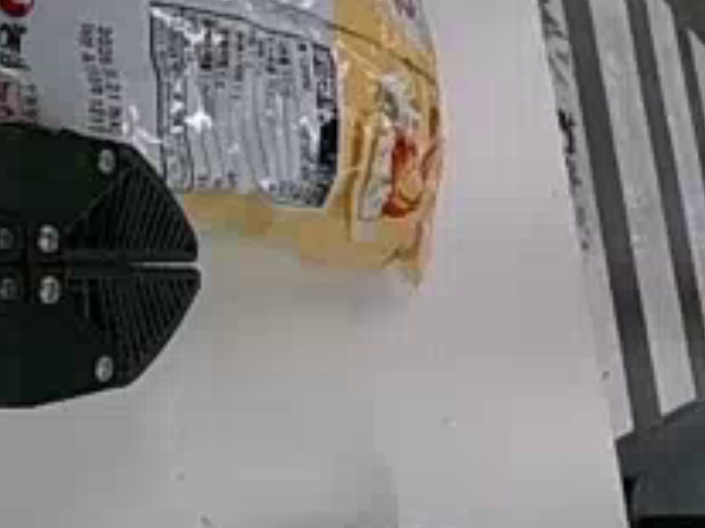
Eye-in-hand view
If you measured straight from pixel x=209, y=52 to pixel x=693, y=471 with a ruler, what would you get?
[A] 480 cm
[B] 332 cm
B

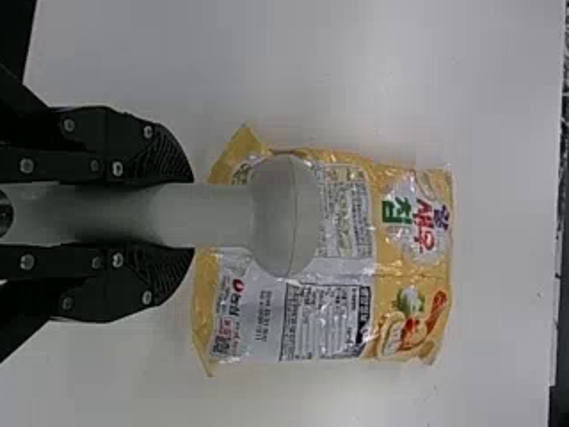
If you measured straight from pixel x=488, y=24 to pixel x=329, y=258 with a ruler, what would you get?
[A] 183 cm
[B] 108 cm
[C] 64 cm
[D] 38 cm
D

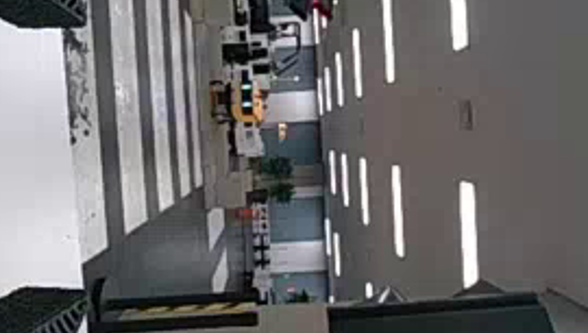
If you measured straight from pixel x=360, y=1 to pixel x=184, y=57 with a ruler, what would you get?
[A] 1067 cm
[B] 1922 cm
[C] 593 cm
[D] 329 cm
D

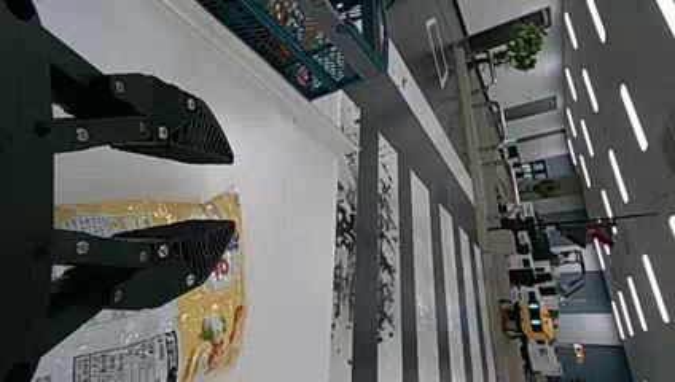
If you measured straight from pixel x=443, y=107 to pixel x=352, y=331 with a ruler, what would you get?
[A] 427 cm
[B] 101 cm
[C] 877 cm
[D] 208 cm
A

